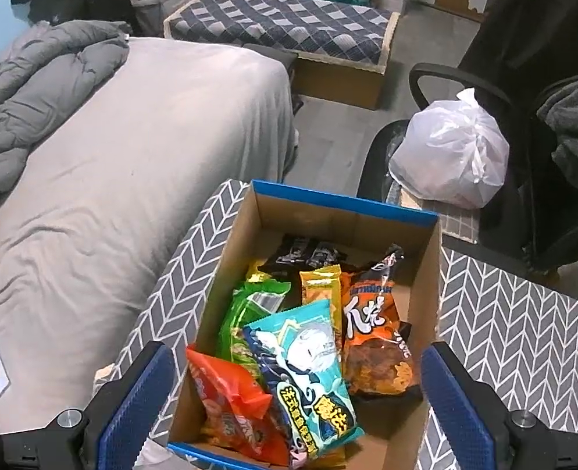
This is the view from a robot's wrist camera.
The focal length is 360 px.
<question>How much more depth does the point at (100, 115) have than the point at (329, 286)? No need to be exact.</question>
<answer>about 69 cm</answer>
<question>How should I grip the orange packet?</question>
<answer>Gently, without crushing the contents.</answer>
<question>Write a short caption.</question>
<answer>An open cardboard box of colorful snack packets sits beside a bed.</answer>
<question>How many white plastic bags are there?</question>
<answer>Just one.</answer>
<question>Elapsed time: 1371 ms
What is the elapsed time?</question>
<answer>The elapsed time is 1371 ms.</answer>
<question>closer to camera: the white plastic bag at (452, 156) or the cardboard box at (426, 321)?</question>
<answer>the cardboard box</answer>
